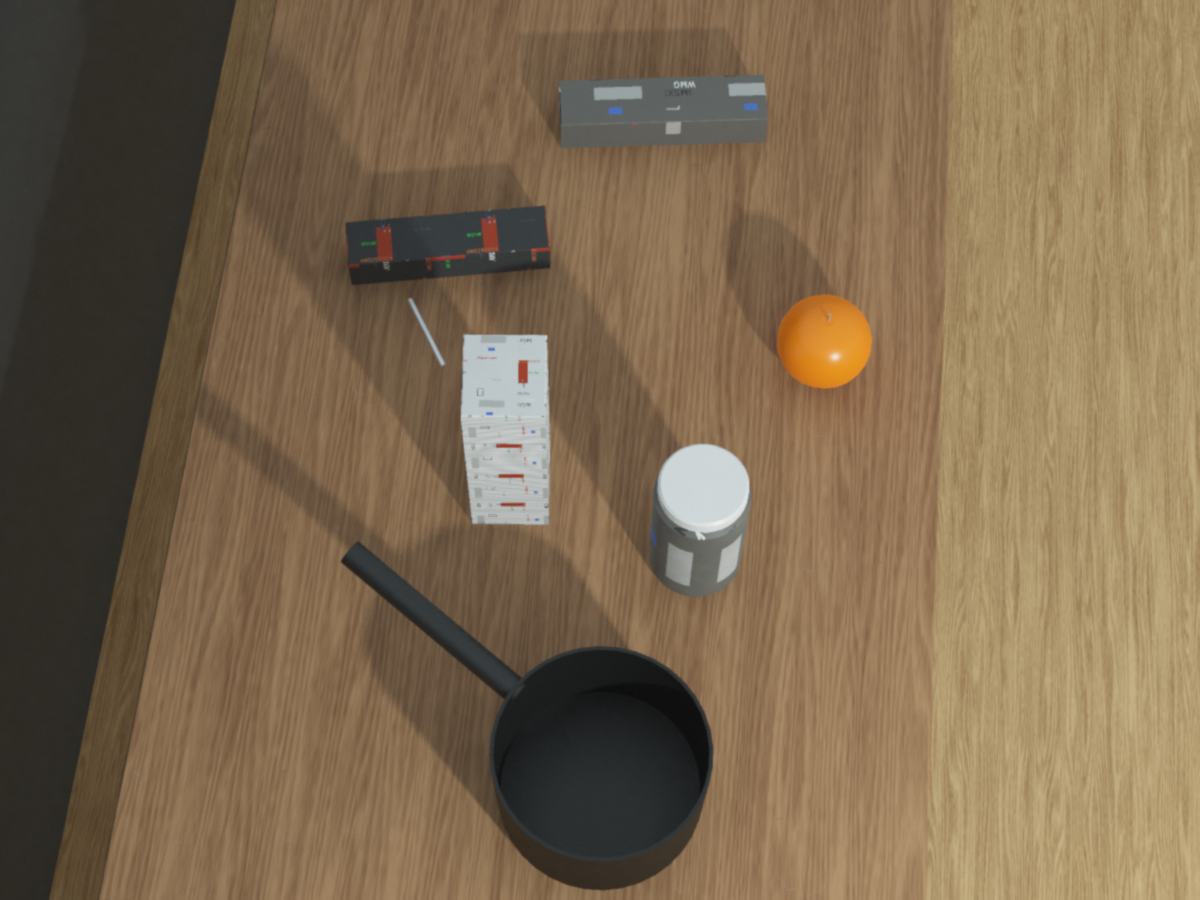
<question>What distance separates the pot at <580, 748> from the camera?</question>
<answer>5.7 feet</answer>
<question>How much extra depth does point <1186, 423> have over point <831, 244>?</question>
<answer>2.3 feet</answer>
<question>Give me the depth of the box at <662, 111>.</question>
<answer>6.5 feet</answer>
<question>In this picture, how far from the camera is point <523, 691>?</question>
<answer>5.5 feet</answer>
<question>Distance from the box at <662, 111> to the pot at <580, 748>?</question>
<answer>2.0 feet</answer>
